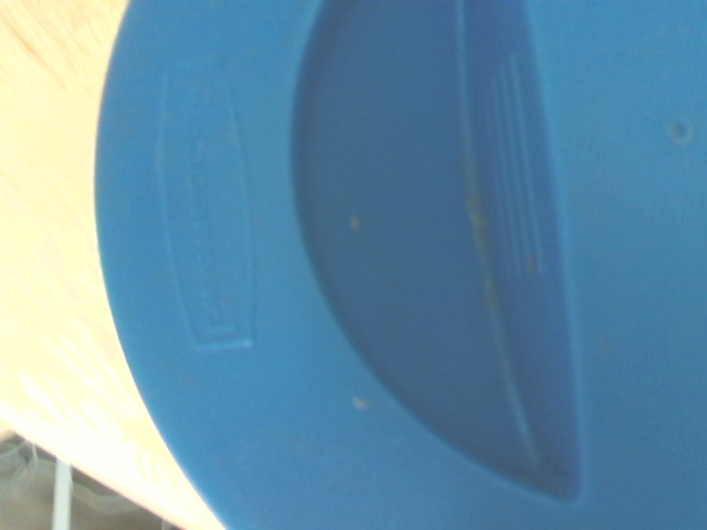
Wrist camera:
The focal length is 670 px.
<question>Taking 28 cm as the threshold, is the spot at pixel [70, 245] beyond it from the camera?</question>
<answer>Yes</answer>
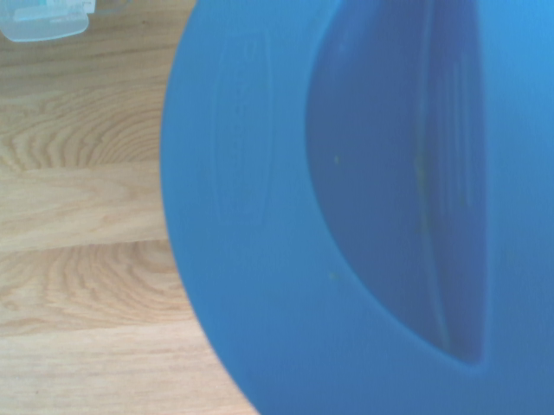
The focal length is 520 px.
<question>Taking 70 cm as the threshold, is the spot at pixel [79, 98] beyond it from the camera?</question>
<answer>No</answer>
